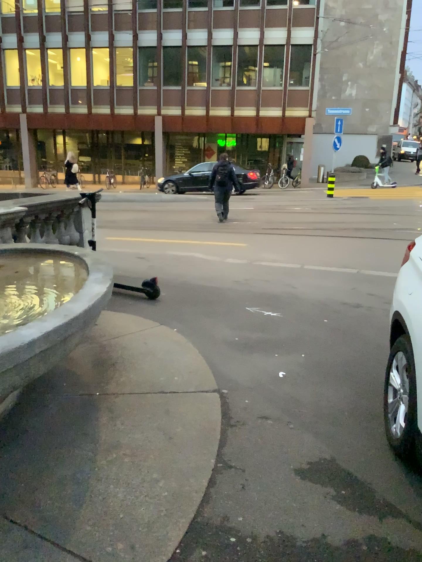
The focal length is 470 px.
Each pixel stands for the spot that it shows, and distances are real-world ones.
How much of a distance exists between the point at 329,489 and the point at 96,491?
112cm

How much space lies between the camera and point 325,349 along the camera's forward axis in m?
3.87

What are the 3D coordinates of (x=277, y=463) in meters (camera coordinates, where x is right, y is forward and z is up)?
(0.35, 2.46, -0.99)

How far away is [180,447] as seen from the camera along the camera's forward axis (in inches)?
101

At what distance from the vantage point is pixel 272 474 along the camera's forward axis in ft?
7.78

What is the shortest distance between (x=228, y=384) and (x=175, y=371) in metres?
0.43

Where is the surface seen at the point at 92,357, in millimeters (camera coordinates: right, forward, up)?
(-905, 3600, -639)

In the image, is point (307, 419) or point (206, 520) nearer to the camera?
point (206, 520)

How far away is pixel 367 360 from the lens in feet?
12.0

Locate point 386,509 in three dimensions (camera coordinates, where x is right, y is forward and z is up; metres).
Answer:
(0.81, 2.16, -1.08)

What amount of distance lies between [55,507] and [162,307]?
2862 mm

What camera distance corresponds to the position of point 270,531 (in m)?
2.01

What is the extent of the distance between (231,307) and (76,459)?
2.70 meters

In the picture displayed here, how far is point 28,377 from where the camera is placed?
7.22ft

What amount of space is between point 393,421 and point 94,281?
6.29 ft

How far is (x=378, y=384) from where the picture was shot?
329cm

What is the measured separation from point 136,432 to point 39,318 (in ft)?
3.01

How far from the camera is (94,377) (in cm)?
330

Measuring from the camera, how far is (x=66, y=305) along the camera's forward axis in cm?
239
